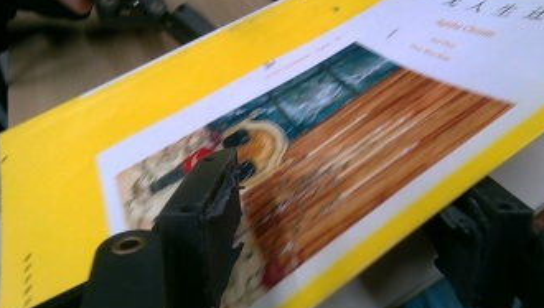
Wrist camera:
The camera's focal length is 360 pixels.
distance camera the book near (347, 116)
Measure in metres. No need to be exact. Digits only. 0.13
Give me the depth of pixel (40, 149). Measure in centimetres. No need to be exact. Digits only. 16
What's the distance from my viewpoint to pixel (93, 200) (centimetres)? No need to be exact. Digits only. 14
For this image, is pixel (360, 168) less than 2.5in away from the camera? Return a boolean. False
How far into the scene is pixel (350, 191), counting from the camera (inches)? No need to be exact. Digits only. 4
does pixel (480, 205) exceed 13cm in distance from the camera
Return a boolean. False
